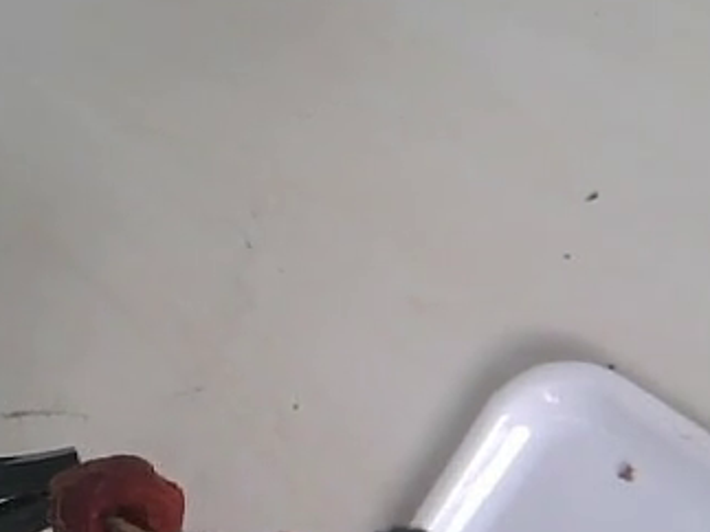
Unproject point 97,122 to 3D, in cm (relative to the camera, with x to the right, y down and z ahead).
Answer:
(-12.4, -6.9, 51.8)

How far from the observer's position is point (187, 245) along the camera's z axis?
0.452 meters

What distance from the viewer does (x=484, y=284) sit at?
35.6 cm

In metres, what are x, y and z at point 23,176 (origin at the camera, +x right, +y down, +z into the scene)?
(-0.169, -0.045, 0.546)

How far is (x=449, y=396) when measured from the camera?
352 millimetres

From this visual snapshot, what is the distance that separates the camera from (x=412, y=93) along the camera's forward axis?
39.9cm

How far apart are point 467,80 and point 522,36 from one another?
2.3 cm

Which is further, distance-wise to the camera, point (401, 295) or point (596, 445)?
point (401, 295)

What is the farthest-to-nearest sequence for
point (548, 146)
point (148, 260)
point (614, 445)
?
point (148, 260) > point (548, 146) > point (614, 445)

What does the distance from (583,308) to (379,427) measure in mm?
81

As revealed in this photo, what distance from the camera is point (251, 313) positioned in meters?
0.418

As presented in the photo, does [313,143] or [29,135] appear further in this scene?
[29,135]

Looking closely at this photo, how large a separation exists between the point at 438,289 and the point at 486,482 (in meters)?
0.070

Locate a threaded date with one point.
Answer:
(111, 513)

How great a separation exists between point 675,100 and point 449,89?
0.084 metres

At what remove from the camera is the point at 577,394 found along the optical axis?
31.9 centimetres

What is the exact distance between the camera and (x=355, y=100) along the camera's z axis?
41.6 centimetres

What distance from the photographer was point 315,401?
0.386 meters
